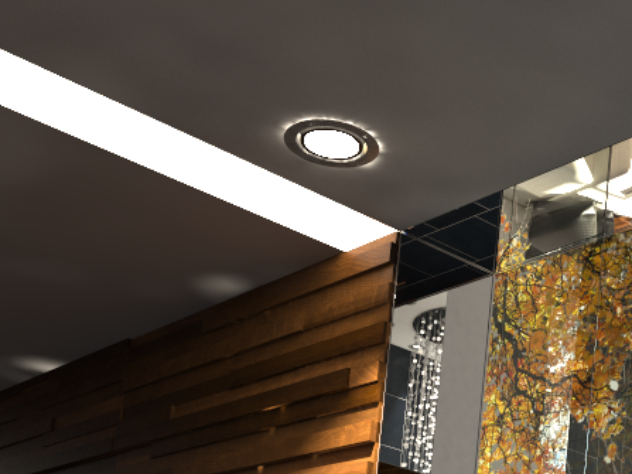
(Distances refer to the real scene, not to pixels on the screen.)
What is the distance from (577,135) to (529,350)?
1.93 meters

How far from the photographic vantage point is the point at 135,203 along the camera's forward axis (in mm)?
3006

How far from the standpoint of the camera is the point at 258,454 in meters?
3.10

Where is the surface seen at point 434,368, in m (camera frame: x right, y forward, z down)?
(0.28, 2.91, 0.29)

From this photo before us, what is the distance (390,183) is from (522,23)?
0.65 m

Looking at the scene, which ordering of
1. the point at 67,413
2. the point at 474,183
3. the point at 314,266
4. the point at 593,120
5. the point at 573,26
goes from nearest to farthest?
the point at 573,26 < the point at 593,120 < the point at 474,183 < the point at 314,266 < the point at 67,413

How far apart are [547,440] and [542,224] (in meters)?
1.43

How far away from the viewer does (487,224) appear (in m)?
2.85

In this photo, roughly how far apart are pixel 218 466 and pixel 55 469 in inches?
42.6

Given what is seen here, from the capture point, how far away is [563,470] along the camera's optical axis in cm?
394

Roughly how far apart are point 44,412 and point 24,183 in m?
1.56

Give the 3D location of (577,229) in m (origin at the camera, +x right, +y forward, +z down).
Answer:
(0.58, 2.82, -0.02)

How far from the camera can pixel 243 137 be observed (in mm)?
2648

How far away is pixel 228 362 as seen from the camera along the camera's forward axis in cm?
340

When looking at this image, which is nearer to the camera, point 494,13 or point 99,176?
point 494,13

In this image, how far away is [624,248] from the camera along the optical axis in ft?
13.4

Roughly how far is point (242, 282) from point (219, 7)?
1.22 metres

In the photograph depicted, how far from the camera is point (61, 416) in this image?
166 inches

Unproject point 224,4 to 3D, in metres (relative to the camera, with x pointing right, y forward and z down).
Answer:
(-0.14, 2.24, -0.36)

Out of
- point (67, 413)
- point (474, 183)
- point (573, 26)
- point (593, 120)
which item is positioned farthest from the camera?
point (67, 413)

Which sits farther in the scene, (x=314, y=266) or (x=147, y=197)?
(x=314, y=266)

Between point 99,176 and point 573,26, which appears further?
point 99,176

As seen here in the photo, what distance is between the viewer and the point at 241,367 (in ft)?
11.0
